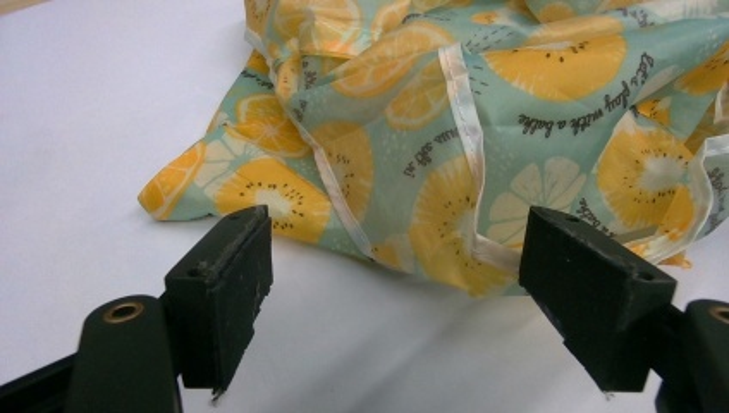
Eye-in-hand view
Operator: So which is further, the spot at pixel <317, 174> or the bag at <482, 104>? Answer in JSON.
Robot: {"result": "spot at pixel <317, 174>"}
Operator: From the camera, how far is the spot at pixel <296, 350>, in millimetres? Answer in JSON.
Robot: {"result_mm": 135}
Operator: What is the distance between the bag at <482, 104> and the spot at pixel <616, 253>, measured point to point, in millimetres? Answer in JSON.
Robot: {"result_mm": 63}
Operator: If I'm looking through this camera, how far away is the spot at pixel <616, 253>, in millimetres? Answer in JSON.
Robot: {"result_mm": 72}
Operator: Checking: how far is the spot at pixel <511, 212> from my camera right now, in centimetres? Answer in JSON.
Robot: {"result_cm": 13.2}
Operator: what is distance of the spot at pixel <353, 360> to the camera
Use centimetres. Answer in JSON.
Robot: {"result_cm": 13.3}
